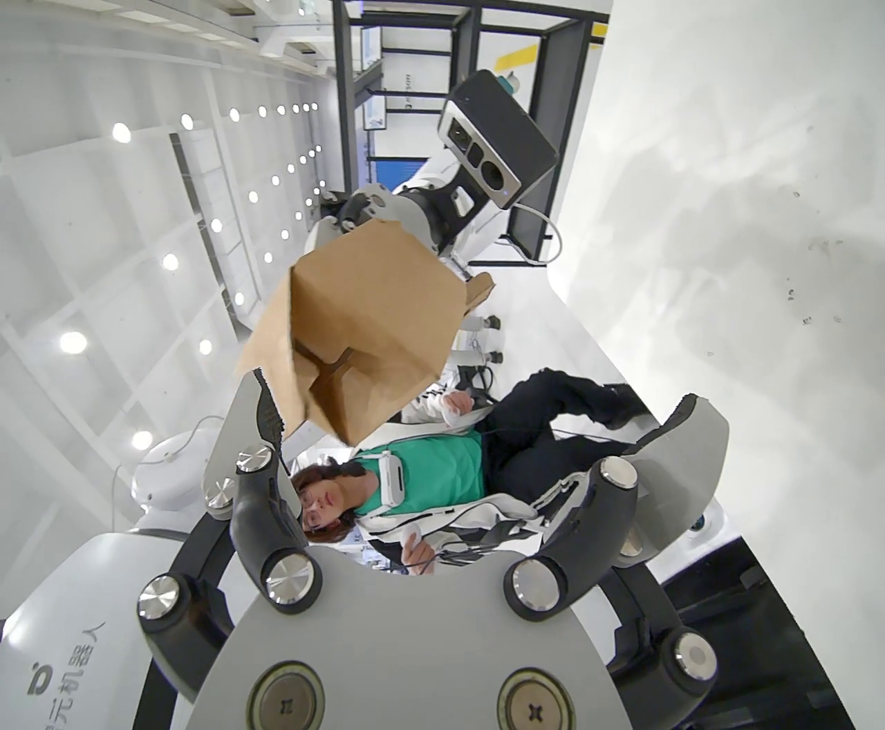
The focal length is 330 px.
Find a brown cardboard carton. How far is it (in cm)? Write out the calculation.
Location: (357, 330)
Edges: (277, 289), (431, 383)
Size in the image = √((431 - 277)² + (383 - 289)²) = 180 px
True size ≈ 8.1 cm
Distance = focal length · true size / size in the image = 330 · 8.1 / 180 = 14.8 cm
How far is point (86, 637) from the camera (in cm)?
21.4
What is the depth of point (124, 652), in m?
0.21
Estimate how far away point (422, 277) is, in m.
0.19
